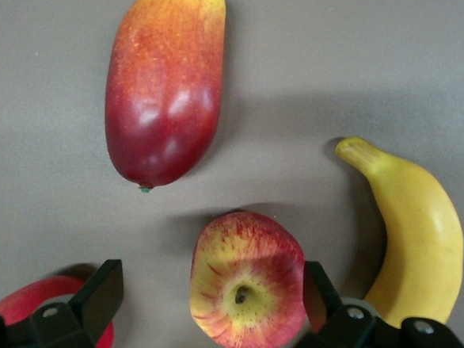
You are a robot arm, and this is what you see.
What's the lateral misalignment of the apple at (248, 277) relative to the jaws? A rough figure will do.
Right: 2 cm.
